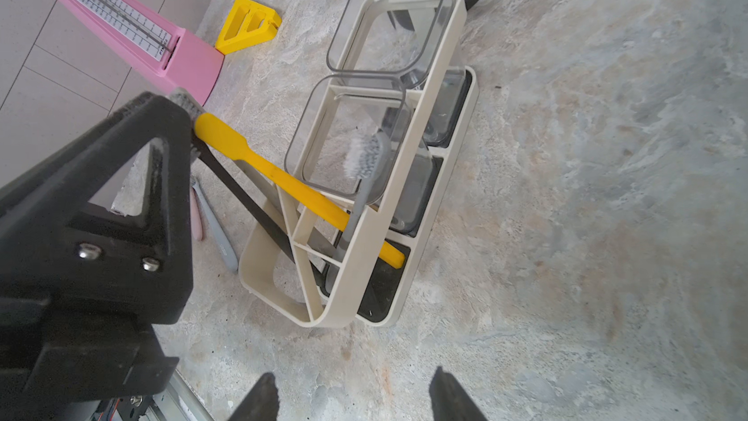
In which direction and by how much should the end effector translate sideways to align with the long yellow plastic toothbrush seen at column 291, row 184 (centimeters)? A rough figure will do.
4 to the left

remaining fingertip advance to the long yellow plastic toothbrush seen at column 291, row 184 (centimeters)? A rough figure will do. Just the number.
10

